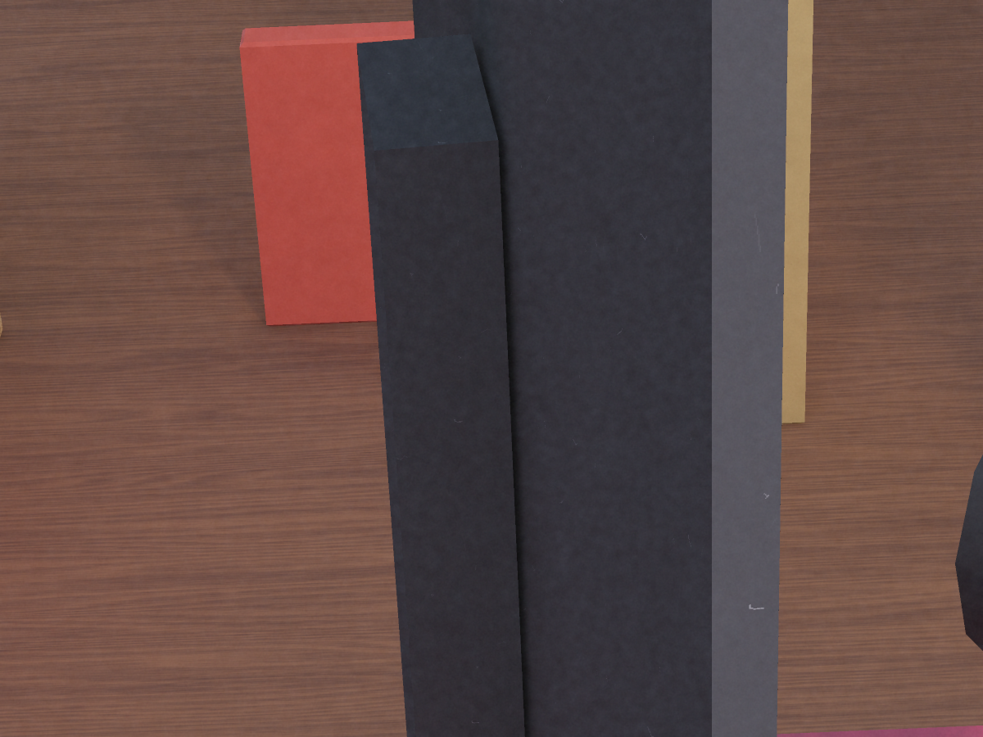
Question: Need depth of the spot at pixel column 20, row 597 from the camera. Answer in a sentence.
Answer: The spot at pixel column 20, row 597 sits about 254 cm away.

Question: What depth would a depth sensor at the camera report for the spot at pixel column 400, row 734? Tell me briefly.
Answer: Maybe 233 cm.

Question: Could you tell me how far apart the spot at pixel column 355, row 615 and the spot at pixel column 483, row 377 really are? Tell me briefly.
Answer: About 195 cm.

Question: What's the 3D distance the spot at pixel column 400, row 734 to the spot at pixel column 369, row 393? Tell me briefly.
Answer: Just about 59 cm.

